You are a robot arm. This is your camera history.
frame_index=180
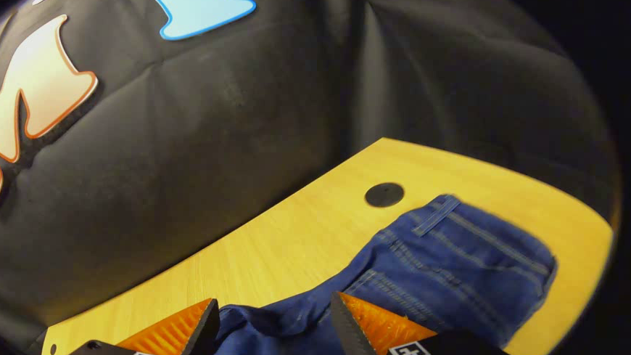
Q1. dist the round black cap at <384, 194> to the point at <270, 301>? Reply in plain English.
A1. roughly 0.226 m

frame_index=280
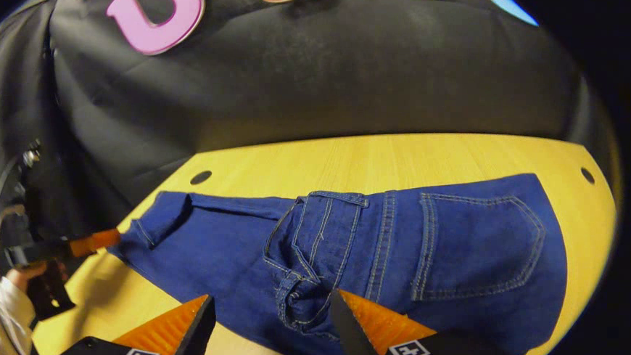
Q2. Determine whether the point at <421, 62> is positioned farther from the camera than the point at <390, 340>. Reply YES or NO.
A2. YES

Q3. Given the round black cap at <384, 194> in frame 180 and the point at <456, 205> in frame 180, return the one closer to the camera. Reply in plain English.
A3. The point at <456, 205> in frame 180 is nearer.

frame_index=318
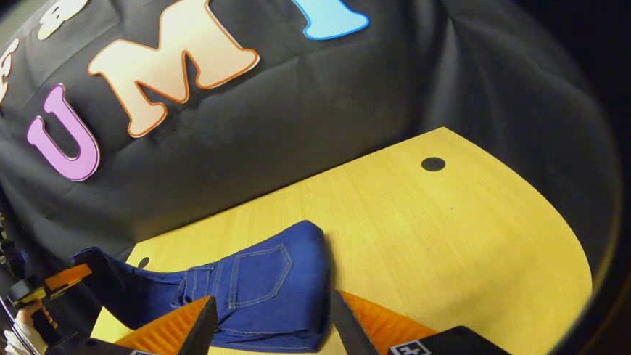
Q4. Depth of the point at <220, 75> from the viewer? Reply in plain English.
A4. Close to 0.459 m.

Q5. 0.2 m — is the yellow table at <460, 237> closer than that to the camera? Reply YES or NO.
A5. NO

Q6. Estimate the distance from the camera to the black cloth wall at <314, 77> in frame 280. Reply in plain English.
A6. 0.412 m or so.

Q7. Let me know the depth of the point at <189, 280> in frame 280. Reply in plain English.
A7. The depth is 0.218 m.

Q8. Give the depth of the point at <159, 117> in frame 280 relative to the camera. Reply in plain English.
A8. That's 0.491 m.

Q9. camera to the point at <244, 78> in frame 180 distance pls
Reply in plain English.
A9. Approximately 0.335 m.

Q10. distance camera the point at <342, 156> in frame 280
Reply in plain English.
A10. It's about 0.429 m away.

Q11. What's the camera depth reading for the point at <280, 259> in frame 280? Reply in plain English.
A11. It's 0.180 m away.

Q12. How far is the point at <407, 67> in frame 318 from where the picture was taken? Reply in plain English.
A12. The camera is 0.534 m from the point at <407, 67> in frame 318.

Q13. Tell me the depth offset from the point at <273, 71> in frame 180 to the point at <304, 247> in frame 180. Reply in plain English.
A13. That's about -0.071 m.

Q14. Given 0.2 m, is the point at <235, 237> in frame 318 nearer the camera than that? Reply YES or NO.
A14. NO

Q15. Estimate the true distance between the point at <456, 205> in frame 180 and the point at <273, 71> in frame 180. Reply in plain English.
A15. Around 0.351 m.

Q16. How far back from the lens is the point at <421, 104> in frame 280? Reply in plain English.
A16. 0.407 m or so.

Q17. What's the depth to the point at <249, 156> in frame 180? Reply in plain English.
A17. 0.373 m from the camera.

